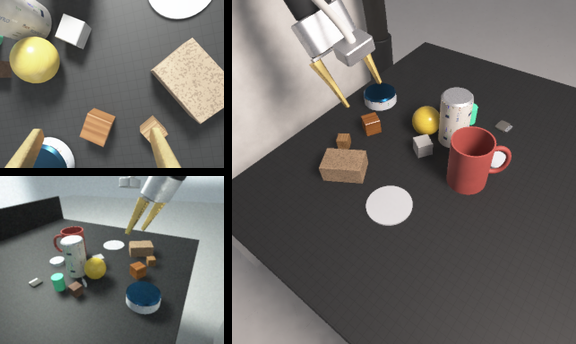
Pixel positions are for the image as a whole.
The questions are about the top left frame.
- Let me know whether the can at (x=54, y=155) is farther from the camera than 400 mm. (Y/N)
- N
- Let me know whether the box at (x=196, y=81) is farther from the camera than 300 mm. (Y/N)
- N
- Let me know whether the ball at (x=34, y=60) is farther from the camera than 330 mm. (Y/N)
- N
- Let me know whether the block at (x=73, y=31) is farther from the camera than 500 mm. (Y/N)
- N
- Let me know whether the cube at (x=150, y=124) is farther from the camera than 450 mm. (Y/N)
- N
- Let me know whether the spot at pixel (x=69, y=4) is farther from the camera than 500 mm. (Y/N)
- N
